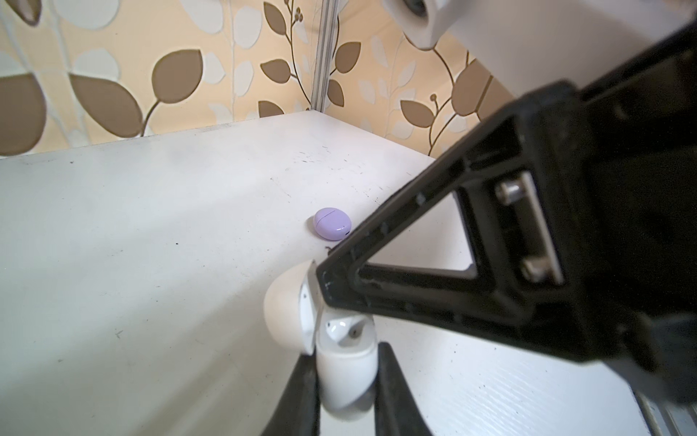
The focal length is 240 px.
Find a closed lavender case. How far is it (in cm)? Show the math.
Position in the image: (331, 228)
Opposite edges: (331, 241), (333, 208)
Size in pixels = √((333 − 331)² + (241 − 208)²) = 33 px
Real size ≈ 4.3 cm
Depth = focal length × real size ÷ size in pixels = 240 × 4.3 ÷ 33 = 31.3 cm
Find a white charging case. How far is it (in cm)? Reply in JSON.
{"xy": [345, 371], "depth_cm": 7.3}
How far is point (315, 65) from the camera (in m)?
0.758
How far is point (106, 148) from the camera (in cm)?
36.3
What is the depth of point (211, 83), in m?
0.508
